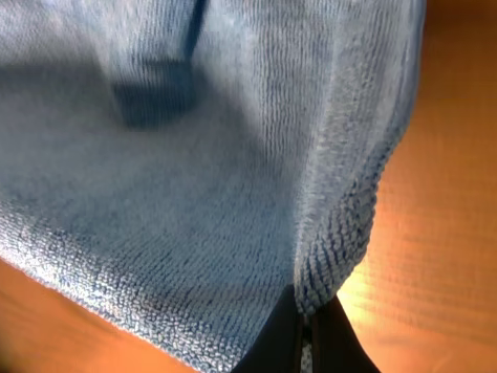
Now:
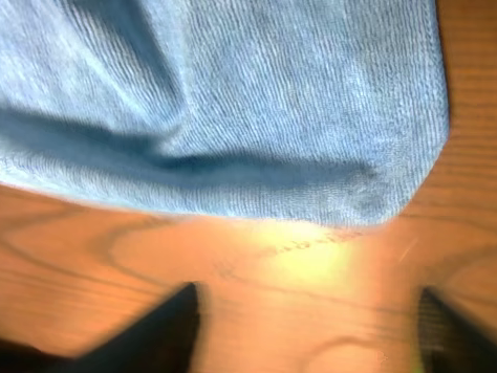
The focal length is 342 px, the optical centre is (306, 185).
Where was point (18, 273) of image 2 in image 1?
[66, 326]
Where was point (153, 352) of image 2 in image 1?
on the gripper
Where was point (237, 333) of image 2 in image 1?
out of view
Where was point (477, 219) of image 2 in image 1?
out of view
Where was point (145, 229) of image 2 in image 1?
hidden
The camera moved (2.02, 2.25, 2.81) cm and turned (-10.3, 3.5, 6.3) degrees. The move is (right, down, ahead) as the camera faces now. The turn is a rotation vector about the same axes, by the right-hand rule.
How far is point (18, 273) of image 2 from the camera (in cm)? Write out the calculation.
In image 1: (66, 326)
Lens distortion: small
Corrected for the turn = (66, 326) rotated by (10.3, -3.5, -6.3) degrees = (64, 288)
Shift in x = 64 - 18 = 46 px
Pixels from centre = 64 - 306 = -242 px
Depth = (focal length * move right - pixels from centre * move ahead) / shift = (342 * 2.02 - (-242) * 2.81) / 46 = (690.84 - (-680.02)) / 46 = 1370.86 / 46 = 29.8 cm
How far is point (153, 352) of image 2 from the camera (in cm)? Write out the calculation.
In image 1: it moves with the camera, so can't triangulate
Depth ~ 7.0 cm
